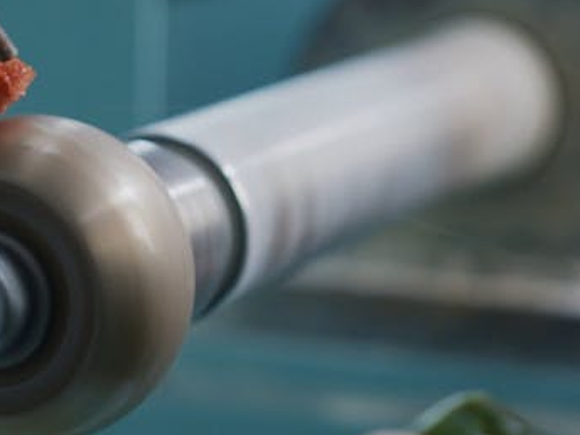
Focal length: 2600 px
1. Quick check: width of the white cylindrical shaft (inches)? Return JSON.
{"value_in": 2.1}
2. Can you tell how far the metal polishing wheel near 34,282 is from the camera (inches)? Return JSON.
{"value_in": 23.1}
